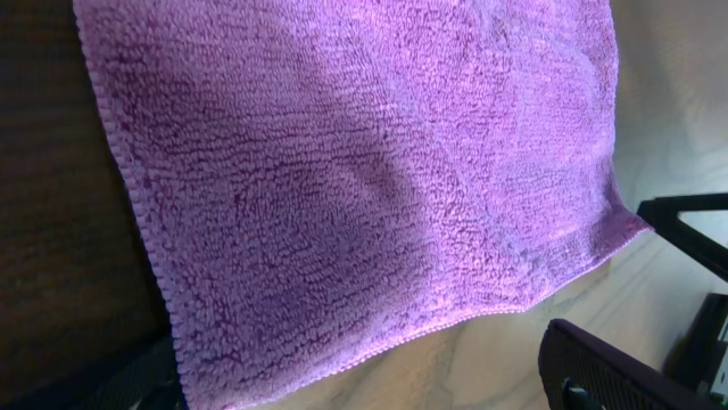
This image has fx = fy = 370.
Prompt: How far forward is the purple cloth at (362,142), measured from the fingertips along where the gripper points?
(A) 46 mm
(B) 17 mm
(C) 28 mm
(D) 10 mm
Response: A

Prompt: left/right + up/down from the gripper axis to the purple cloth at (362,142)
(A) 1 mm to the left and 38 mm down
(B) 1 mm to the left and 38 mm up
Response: B

